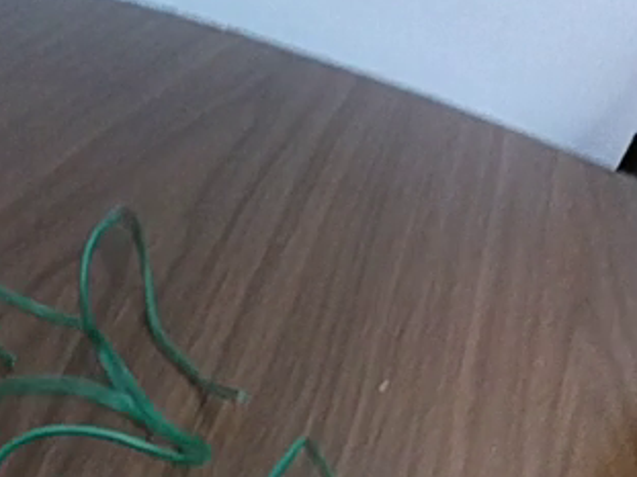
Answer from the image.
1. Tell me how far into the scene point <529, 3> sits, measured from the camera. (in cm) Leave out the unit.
46
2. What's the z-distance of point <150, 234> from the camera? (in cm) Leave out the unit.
25
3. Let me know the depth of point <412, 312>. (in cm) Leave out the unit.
26
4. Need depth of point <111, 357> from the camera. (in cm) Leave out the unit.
20
